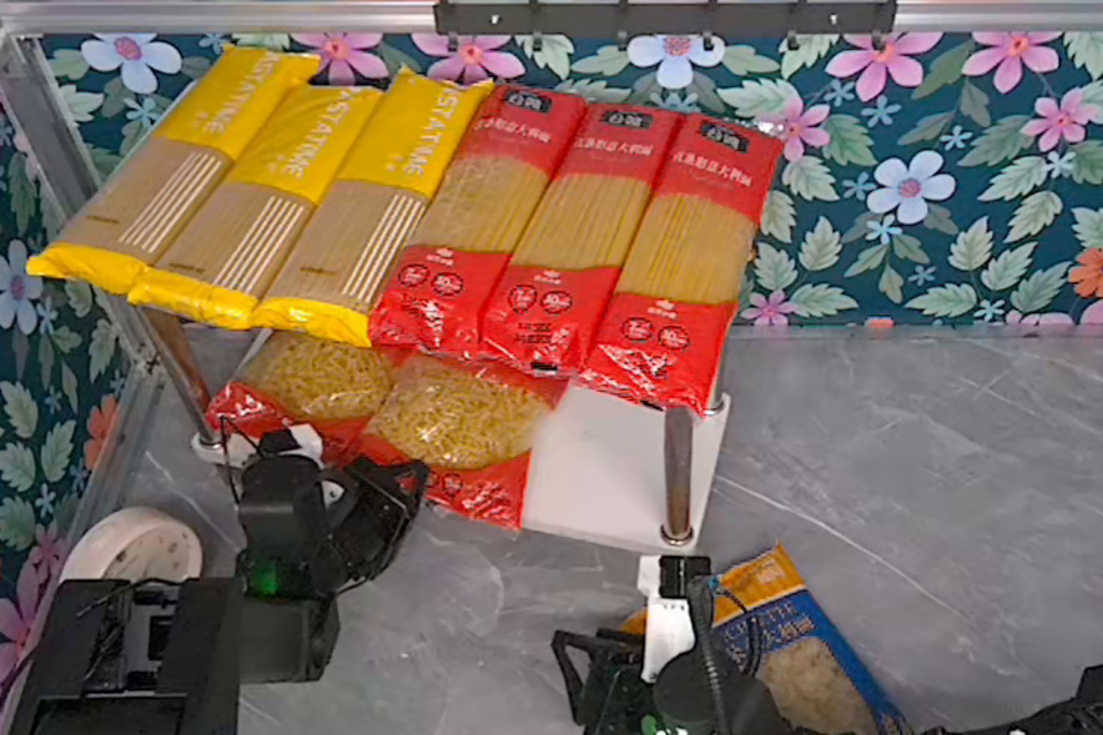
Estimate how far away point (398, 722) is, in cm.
95.1
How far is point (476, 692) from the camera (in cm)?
96.7
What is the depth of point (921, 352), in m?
1.228
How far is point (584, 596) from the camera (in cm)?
102.5
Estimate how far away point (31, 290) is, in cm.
105.8
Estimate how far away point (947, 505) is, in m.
1.089
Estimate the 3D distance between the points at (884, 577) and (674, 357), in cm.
44.5
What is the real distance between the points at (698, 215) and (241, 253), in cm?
32.8
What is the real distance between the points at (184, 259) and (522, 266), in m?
0.242
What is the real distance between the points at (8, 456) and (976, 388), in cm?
98.9
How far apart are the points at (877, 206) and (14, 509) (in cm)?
91.3
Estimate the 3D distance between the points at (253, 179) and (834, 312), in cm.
68.1
